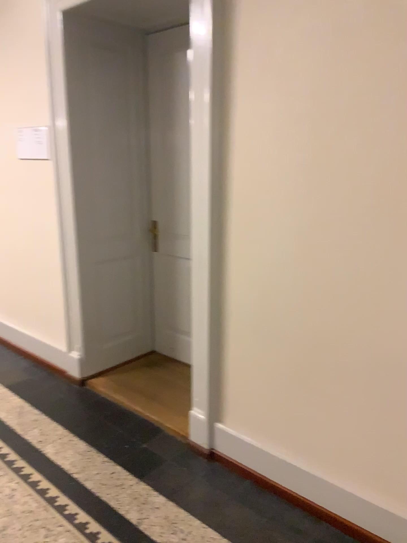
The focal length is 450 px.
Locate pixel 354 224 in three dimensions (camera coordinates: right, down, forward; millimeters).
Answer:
(566, -152, 1687)

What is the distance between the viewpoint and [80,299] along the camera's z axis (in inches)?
118

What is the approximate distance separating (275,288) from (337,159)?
0.59 meters

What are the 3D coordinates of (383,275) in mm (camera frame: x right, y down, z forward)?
(663, 37, 1651)

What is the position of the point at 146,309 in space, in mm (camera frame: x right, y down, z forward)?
(-434, 339, 3469)

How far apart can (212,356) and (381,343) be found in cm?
84

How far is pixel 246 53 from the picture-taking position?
1.90 meters

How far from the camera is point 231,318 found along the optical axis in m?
2.13

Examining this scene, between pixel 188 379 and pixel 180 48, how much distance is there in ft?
7.09

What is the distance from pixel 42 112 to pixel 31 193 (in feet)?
1.89

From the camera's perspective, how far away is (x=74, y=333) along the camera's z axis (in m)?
3.03

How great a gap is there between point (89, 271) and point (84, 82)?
47.3 inches

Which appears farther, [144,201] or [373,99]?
[144,201]

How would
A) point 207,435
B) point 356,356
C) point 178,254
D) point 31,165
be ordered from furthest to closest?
point 31,165 > point 178,254 > point 207,435 > point 356,356

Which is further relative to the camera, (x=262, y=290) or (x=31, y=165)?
(x=31, y=165)

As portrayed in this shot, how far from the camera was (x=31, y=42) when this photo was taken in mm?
3039

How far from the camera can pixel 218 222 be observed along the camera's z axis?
2064 mm

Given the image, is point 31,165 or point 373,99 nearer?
point 373,99

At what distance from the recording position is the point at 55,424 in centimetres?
264

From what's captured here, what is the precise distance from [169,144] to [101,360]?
1590 millimetres

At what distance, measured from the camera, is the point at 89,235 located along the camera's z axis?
3.00 meters

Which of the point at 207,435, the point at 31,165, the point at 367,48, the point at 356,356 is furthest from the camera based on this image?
the point at 31,165

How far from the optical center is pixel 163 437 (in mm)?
2500
